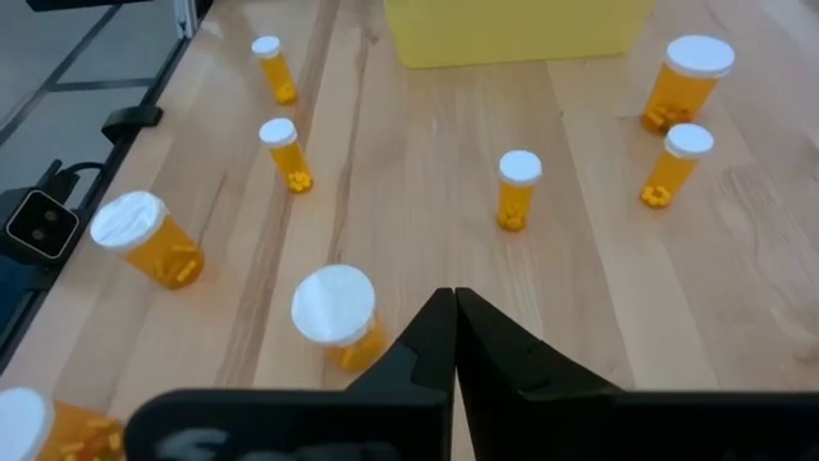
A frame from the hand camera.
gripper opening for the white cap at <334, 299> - 4.4cm
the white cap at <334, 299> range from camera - 21.9cm
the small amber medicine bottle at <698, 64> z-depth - 29.5cm
